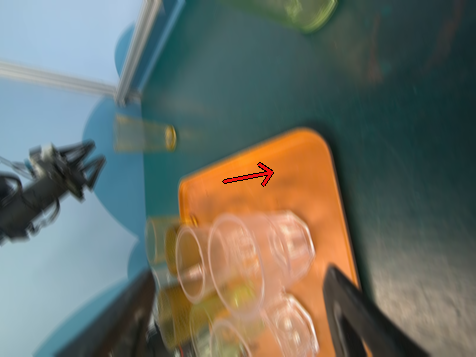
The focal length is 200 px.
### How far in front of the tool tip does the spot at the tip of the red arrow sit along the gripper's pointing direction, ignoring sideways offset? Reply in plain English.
To be level with the spot at the tip of the red arrow, the gripper must still advance 0.174 meters.

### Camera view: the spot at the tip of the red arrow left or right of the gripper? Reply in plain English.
Relative to the end effector, the spot at the tip of the red arrow falls on the right.

